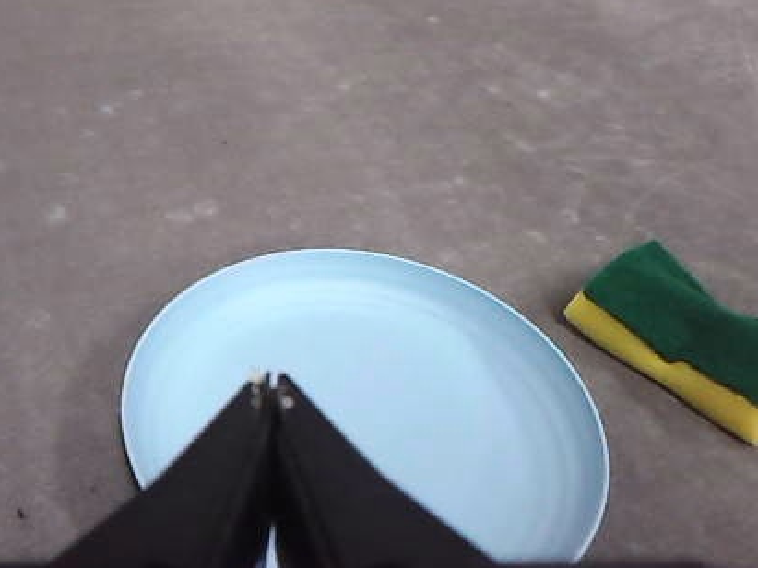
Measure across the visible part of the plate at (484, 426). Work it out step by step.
Real span ≈ 20.7 cm
Edges: (137, 343), (604, 441)
Span in the image = √((604 − 137)² + (441 − 343)²) = 477 px
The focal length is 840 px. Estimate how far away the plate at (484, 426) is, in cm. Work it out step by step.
Depth = focal length × real span ÷ span in the image = 840 × 20.7 ÷ 477 = 36.5 cm
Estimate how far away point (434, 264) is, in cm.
48.0
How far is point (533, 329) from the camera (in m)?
0.40
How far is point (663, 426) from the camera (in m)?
0.39
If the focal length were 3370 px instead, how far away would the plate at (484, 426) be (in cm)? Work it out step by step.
Depth = focal length × real span ÷ span in the image = 3370 × 20.7 ÷ 477 = 146.2 cm
